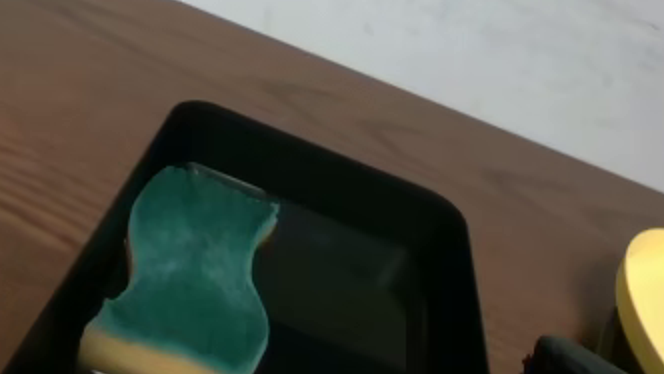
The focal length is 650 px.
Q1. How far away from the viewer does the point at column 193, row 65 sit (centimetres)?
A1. 50.4 centimetres or so.

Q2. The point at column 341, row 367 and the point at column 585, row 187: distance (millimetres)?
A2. Straight line: 370 millimetres.

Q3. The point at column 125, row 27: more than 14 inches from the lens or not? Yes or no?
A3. Yes.

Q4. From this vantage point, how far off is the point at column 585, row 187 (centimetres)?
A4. About 61.2 centimetres from the camera.

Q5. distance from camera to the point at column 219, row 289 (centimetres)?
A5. The depth is 29.1 centimetres.

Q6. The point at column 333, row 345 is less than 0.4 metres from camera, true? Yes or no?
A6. Yes.

